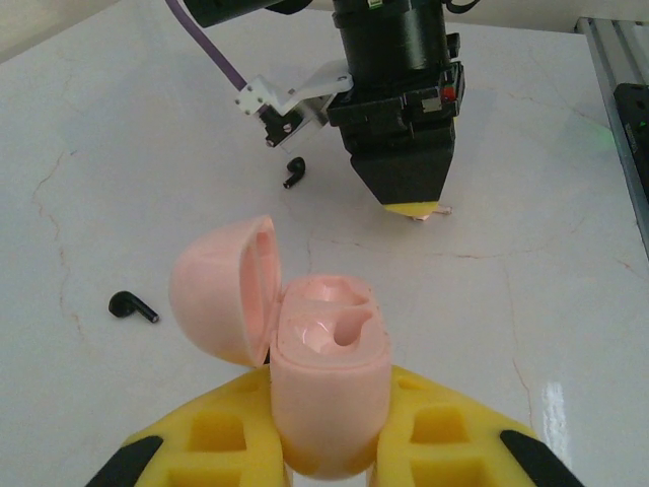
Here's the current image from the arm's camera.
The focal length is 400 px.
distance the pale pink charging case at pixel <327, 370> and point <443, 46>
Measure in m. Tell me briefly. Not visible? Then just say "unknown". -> About 0.206m.
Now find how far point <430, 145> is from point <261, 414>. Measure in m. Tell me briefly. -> Roughly 0.188m.
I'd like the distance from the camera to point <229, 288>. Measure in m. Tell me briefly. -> Close to 0.062m.
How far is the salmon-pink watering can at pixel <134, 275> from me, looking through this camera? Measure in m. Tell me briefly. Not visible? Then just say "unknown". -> unknown
